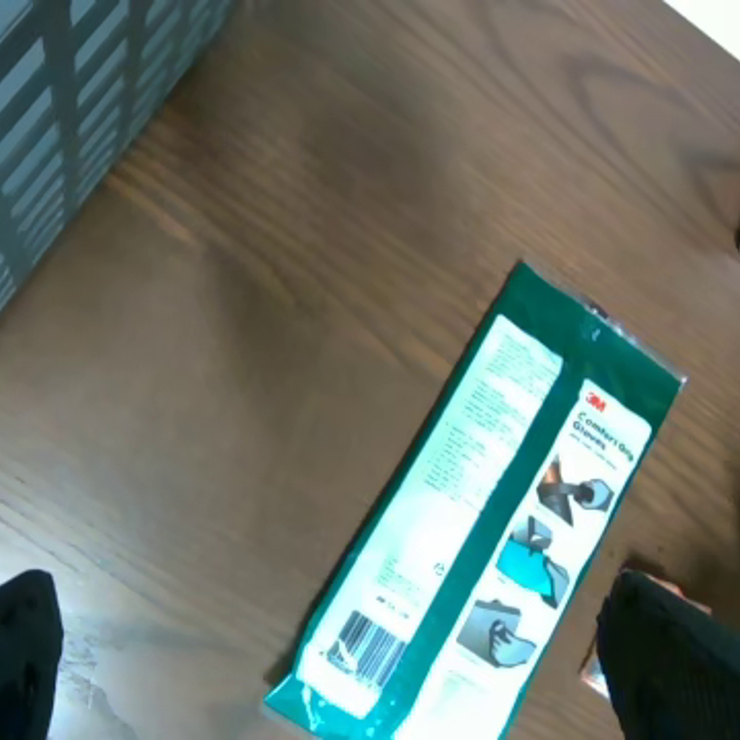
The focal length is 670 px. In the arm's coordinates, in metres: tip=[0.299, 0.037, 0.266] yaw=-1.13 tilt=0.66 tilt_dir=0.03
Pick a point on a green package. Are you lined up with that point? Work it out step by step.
Green package: at (504, 516)
Where the gripper would land, going straight down: (175, 503)
Error right in the picture ≈ 0.187 m
Error up in the picture ≈ -0.009 m
Picture right, in the arm's axes = (cos(yaw), sin(yaw)) = (cos(-1.13), sin(-1.13)) = (0.427, -0.904)
Picture up, in the arm's axes = (-sin(yaw), cos(yaw)) = (0.904, 0.427)
Move = error right × picture right + error up × picture up = 0.187 × (0.427, -0.904) + (-0.009) × (0.904, 0.427) = (0.072, -0.173) m
Target = tip + move = (0.299, 0.037) + (0.072, -0.173) = (0.371, -0.136) m
Distance to move = √(0.072² + (-0.173)²) = 0.187 m
Lined up (within 0.02 m)? 0.187 ≥ 0.02, so no
